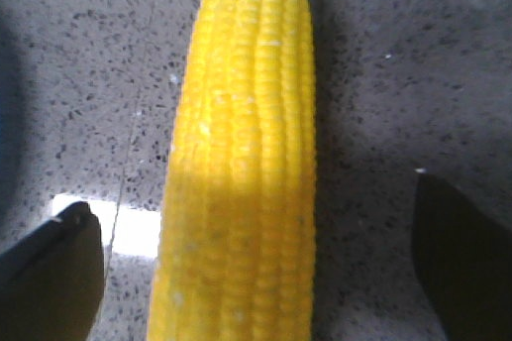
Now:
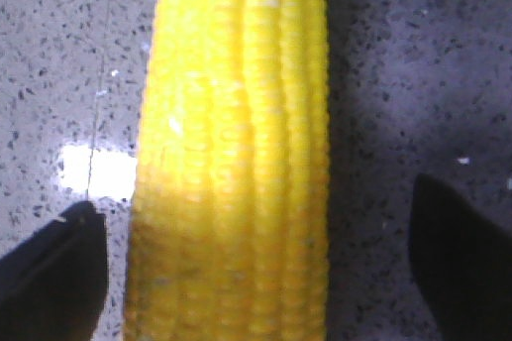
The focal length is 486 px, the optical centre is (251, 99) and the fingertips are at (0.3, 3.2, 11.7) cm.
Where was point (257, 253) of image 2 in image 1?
[263, 225]
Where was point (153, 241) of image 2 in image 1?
[186, 215]
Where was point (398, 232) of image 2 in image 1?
[371, 228]
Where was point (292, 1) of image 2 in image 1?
[290, 42]
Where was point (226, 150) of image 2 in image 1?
[241, 146]
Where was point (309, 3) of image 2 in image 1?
[302, 44]
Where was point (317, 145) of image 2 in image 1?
[307, 148]
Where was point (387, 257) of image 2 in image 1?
[363, 249]
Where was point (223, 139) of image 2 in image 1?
[239, 138]
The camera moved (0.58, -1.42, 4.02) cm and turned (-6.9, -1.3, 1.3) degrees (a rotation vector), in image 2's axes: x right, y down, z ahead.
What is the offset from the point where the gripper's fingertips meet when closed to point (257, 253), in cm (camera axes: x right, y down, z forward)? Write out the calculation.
Same point in image 1: (263, 225)
Lens distortion: small
With the camera's turn undone = (263, 225) rotated by (6.9, 1.3, -1.3) degrees = (276, 164)
Shift in y = 164 − 253 = -89 px
Pixels from centre = 164 − 99 = 65 px
Depth = (focal length × move down − pixels from centre × move ahead) ÷ shift = (486 × (-1.42) − 65 × 4.02) ÷ (-89) = (-690.12 − 261.3) ÷ (-89) = -951.42 ÷ (-89) = 10.7 cm
Right of the camera = (x − centre x) × depth ÷ focal length = (257 − 251) × 10.7 ÷ 486 = 0.1 cm
Down from the camera = (y − centre y) × depth ÷ focal length = (253 − 99) × 10.7 ÷ 486 = 3.4 cm
Offset = (right, down, depth) − fingertips = (0.1, 3.4, 10.7) − (0.3, 3.2, 11.7) = (-0.2, 0.2, -1.0) cm
If I closed now, would that point be between the fingertips? yes
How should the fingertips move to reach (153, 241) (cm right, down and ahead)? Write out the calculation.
Same point in image 1: (186, 215)
Lens distortion: small
With the camera's turn undone = (186, 215) rotated by (6.9, 1.3, -1.3) degrees = (200, 156)
Shift in y = 156 − 241 = -85 px
Pixels from centre = 156 − 99 = 57 px
Depth = (focal length × move down − pixels from centre × move ahead) ÷ shift = (486 × (-1.42) − 57 × 4.02) ÷ (-85) = (-690.12 − 229.14) ÷ (-85) = -919.26 ÷ (-85) = 10.8 cm
Right of the camera = (x − centre x) × depth ÷ focal length = (153 − 251) × 10.8 ÷ 486 = -2.2 cm
Down from the camera = (y − centre y) × depth ÷ focal length = (241 − 99) × 10.8 ÷ 486 = 3.2 cm
Offset = (right, down, depth) − fingertips = (-2.2, 3.2, 10.8) − (0.3, 3.2, 11.7) = (-2.5, 0.0, -0.9) cm
If I closed now, would that point be between the fingertips? maybe
